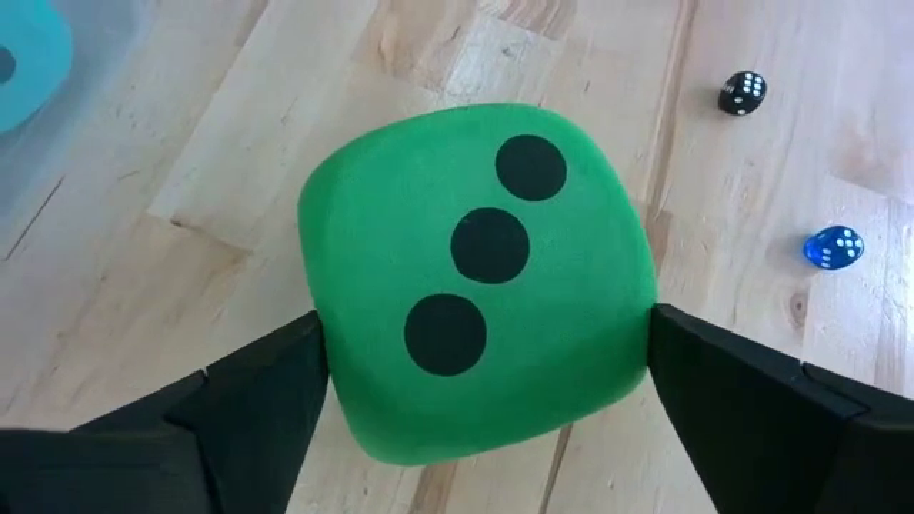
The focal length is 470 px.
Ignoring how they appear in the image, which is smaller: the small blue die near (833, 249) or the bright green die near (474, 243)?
The small blue die
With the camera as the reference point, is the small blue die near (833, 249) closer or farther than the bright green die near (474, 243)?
Farther
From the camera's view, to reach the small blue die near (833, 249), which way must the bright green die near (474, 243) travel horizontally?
Right
